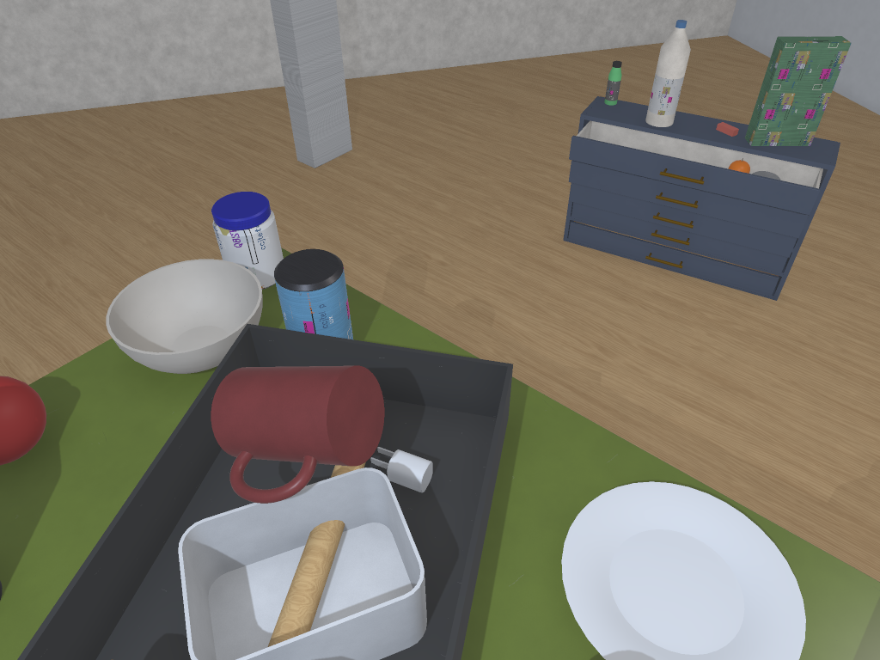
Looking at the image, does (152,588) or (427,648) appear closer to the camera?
(427,648)

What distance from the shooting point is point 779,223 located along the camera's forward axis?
1962 mm

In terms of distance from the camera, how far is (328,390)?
1.491ft

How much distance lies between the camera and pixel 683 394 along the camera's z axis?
1.91 m

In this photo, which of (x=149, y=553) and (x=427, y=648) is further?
(x=149, y=553)

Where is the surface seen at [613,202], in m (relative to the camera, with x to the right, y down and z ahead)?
(0.602, -0.444, 2.244)

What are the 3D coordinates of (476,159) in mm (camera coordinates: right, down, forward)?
(171, -800, 3028)

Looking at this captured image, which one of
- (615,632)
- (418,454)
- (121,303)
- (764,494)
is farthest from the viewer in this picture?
(764,494)

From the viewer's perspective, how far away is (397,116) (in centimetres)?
339.6

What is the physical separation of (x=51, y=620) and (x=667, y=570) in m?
0.44

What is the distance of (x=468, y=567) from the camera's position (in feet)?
1.43

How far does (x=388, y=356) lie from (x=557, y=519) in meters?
0.21

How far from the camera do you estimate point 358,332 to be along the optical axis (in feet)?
2.39

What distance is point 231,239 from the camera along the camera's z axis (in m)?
0.73

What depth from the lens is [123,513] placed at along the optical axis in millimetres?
471

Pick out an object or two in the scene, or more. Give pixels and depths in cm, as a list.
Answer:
- plug [406,469]: 55.3 cm
- can [314,293]: 59.8 cm

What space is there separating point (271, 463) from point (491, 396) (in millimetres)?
213

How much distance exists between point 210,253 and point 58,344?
62.1 centimetres
